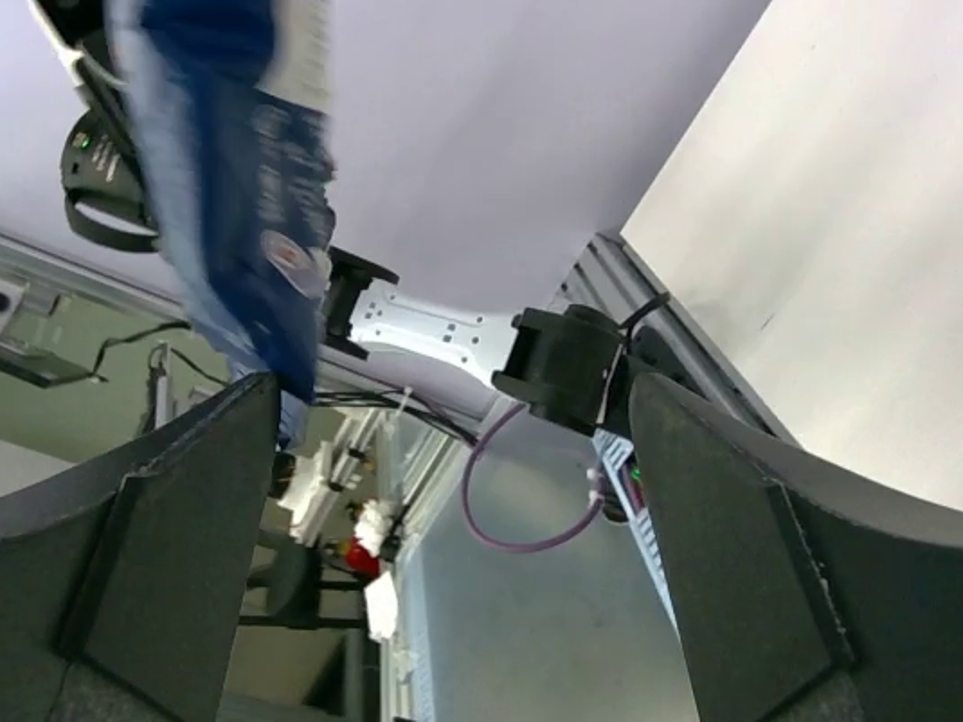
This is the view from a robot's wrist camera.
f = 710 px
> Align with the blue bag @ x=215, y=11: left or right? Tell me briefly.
Left, as far as I can tell.
